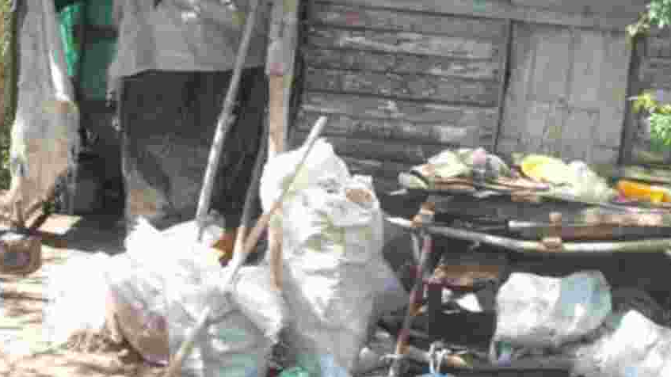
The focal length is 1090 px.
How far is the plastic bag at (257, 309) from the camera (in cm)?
551.6
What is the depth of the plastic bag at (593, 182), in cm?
634.4
